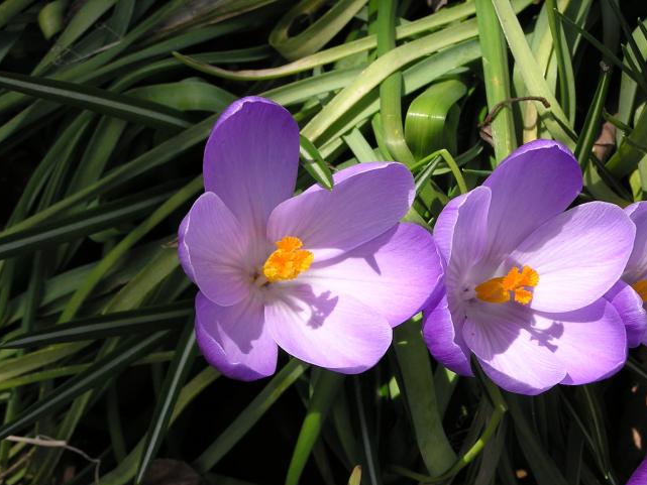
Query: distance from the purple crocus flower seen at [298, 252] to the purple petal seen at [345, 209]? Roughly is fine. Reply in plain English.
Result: In the real scene, the purple crocus flower seen at [298, 252] and the purple petal seen at [345, 209] are separated by 17 millimetres, point to point.
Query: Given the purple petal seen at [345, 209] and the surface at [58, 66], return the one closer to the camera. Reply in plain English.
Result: Measured from the camera, the closer of the purple petal seen at [345, 209] and the surface at [58, 66] is the purple petal seen at [345, 209].
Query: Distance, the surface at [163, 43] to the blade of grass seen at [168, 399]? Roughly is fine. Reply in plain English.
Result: The 3D distance between the surface at [163, 43] and the blade of grass seen at [168, 399] comes to 115 millimetres.
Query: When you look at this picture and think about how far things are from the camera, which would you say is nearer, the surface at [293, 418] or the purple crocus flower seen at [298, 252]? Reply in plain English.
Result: The surface at [293, 418] and the purple crocus flower seen at [298, 252] differ in depth, and the closer of them is the purple crocus flower seen at [298, 252].
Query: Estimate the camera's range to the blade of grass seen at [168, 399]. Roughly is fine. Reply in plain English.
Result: Measured from the camera, the blade of grass seen at [168, 399] is 333 millimetres away.
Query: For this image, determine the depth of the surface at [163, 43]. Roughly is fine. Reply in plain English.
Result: Measured from the camera, the surface at [163, 43] is 384 millimetres away.
